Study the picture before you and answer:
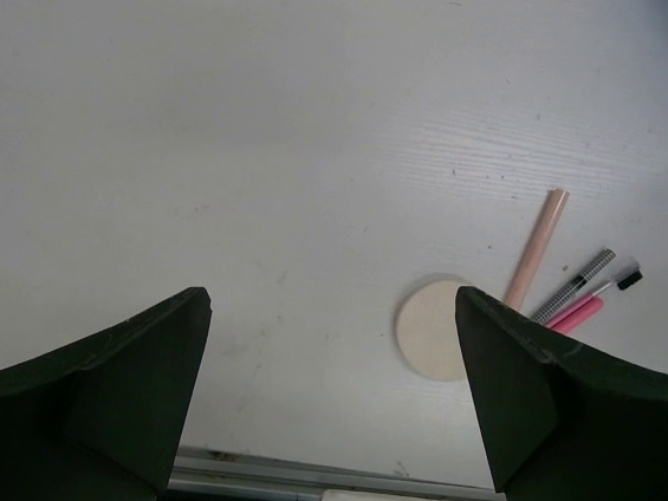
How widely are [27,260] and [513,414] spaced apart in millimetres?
439

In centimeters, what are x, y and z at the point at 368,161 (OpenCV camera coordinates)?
(3.0, -7.8, 40.2)

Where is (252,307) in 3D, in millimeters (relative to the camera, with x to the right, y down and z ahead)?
(-71, 50, 408)

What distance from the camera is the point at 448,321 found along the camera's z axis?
40.5cm

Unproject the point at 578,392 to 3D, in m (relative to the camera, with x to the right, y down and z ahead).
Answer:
(0.038, 0.022, 0.070)

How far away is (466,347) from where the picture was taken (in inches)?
5.34

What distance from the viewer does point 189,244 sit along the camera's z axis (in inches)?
16.02

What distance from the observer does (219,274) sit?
408mm

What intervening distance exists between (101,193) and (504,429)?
398 millimetres

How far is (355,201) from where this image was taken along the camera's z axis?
403 millimetres

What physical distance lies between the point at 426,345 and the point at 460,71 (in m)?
0.24

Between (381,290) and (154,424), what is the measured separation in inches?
12.15

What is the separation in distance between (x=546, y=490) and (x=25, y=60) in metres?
0.49

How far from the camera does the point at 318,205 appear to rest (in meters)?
0.40

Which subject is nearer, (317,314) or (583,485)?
(583,485)

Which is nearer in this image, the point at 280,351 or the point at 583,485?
the point at 583,485

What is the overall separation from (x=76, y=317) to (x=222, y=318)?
13.0 cm

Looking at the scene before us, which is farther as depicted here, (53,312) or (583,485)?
(53,312)

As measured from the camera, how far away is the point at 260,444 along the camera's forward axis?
16.21 inches

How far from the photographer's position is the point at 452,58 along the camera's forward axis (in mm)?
397

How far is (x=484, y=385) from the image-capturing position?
0.12m
